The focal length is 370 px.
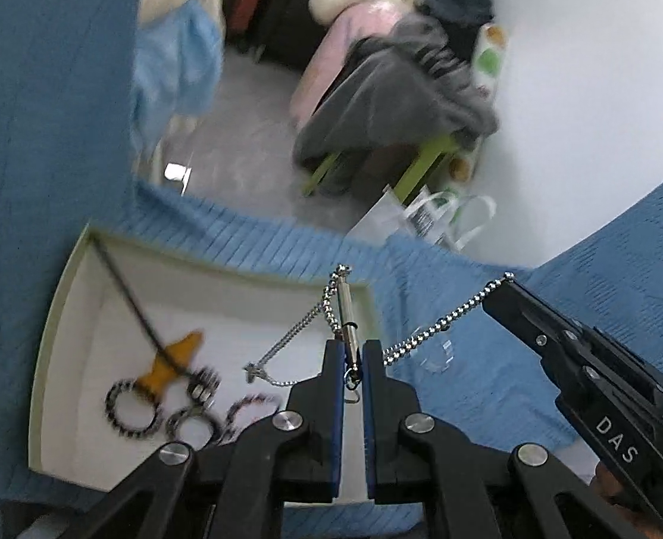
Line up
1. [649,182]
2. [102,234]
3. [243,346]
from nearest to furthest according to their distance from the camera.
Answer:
[102,234] < [243,346] < [649,182]

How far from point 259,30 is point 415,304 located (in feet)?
4.751

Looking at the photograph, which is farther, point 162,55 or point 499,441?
point 499,441

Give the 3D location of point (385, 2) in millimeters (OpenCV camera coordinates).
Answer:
(157, -815, 892)

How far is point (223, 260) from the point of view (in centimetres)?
39.0

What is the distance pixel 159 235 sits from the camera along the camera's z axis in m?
0.370

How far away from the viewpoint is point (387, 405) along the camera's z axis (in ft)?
0.290

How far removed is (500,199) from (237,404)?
879 mm

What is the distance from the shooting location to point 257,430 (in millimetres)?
75

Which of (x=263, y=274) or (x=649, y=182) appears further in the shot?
(x=649, y=182)

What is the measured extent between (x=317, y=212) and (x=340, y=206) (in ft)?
0.305

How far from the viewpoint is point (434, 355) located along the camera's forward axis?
0.442m

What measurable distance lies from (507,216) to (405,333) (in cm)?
63.0

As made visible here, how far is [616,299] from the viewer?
0.500 metres

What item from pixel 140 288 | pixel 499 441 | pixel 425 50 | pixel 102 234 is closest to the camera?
pixel 102 234

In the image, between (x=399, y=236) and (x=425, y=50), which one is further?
(x=425, y=50)

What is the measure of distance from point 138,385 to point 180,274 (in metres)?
0.100

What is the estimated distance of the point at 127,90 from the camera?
0.863 ft

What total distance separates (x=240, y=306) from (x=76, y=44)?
25.4 cm

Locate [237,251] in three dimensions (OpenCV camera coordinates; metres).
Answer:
(-0.107, -0.020, 0.404)

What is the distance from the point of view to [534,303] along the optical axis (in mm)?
149

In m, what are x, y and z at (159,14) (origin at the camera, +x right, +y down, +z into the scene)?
(-0.209, -0.297, 0.319)

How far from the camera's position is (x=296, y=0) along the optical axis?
1.178 metres
